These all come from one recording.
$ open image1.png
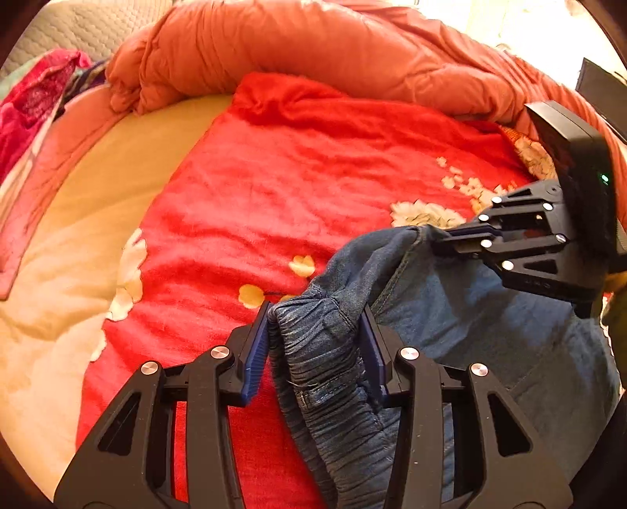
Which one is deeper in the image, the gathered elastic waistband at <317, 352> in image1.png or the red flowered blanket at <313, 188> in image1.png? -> red flowered blanket
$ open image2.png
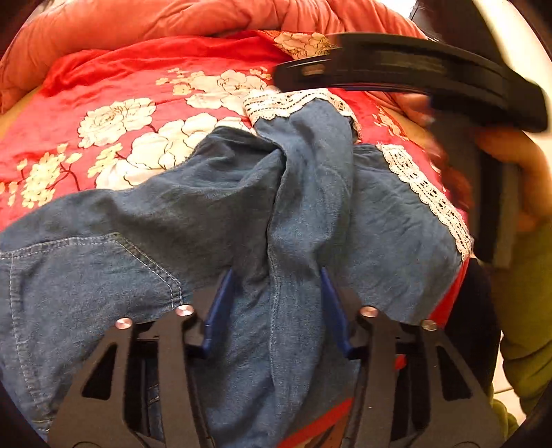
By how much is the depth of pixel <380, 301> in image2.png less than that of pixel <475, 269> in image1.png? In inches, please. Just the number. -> 1.7
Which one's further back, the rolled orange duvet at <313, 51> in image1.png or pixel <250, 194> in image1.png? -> rolled orange duvet at <313, 51> in image1.png
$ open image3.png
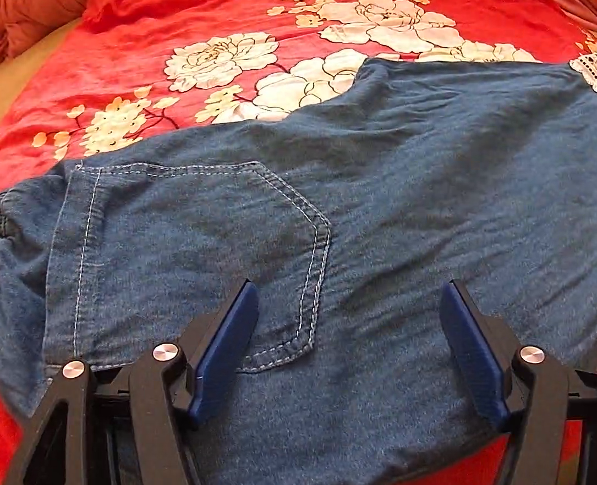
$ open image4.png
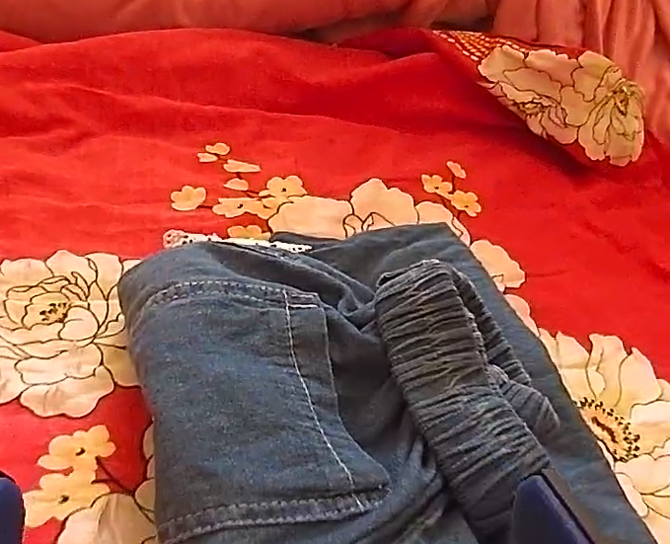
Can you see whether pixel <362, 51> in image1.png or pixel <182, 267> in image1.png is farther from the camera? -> pixel <362, 51> in image1.png
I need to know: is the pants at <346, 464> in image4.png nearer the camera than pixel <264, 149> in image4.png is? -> yes
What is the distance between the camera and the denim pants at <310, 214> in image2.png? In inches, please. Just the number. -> 5.4
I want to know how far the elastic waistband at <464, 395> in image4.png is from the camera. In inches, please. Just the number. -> 8.0
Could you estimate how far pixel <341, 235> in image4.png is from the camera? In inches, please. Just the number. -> 14.2
